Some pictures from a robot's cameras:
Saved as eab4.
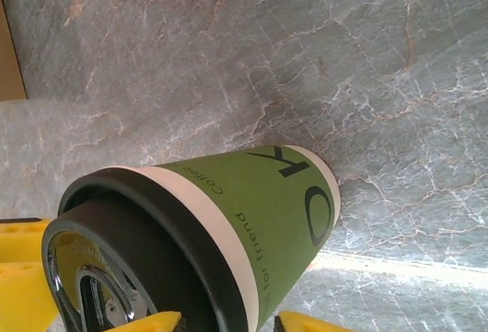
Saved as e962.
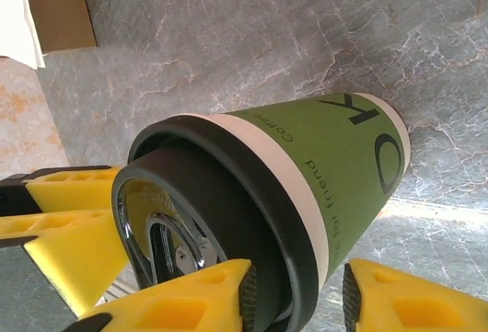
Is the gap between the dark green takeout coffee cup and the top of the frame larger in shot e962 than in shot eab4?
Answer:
no
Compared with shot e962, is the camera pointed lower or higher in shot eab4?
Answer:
higher
